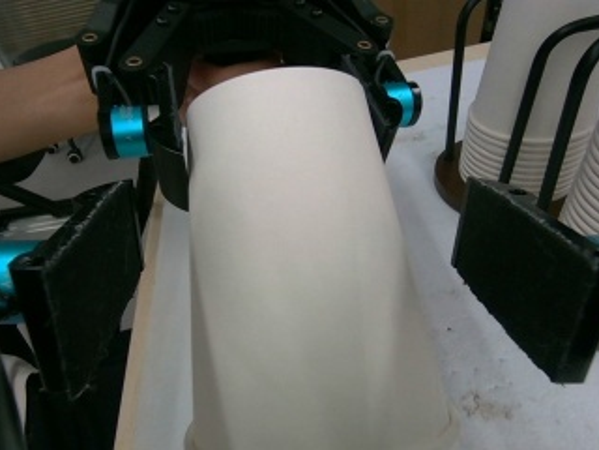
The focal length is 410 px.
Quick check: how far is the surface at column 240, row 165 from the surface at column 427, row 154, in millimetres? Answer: 296 millimetres
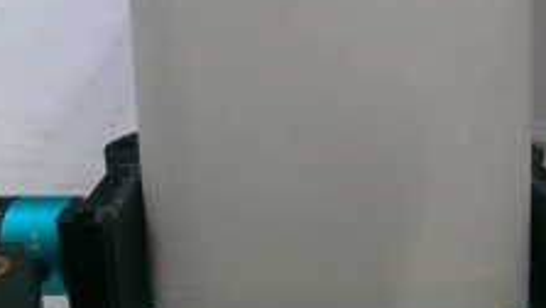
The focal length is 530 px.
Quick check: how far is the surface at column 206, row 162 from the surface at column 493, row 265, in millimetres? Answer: 42 millimetres
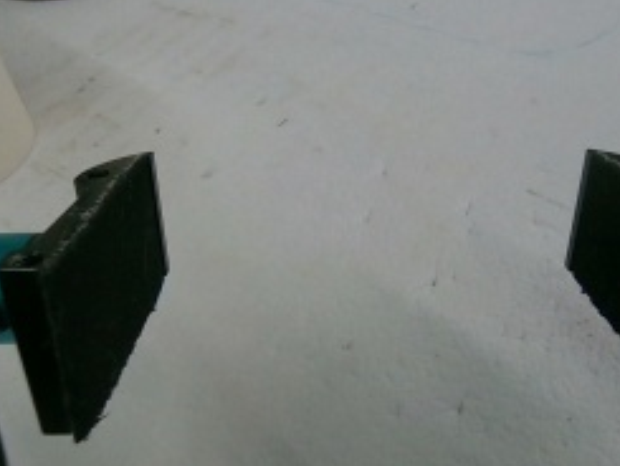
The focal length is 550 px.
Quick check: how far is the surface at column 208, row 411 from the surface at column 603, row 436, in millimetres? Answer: 85 millimetres
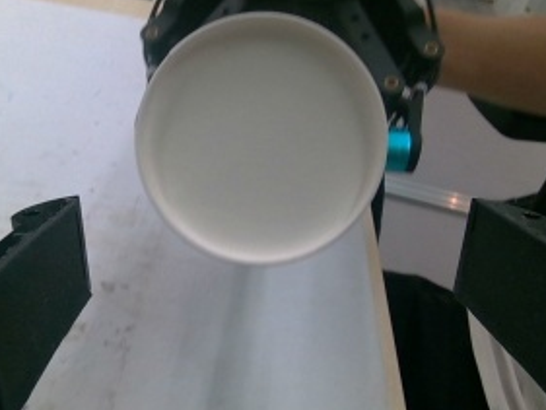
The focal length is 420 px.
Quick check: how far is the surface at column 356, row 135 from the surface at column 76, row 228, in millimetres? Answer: 68 millimetres
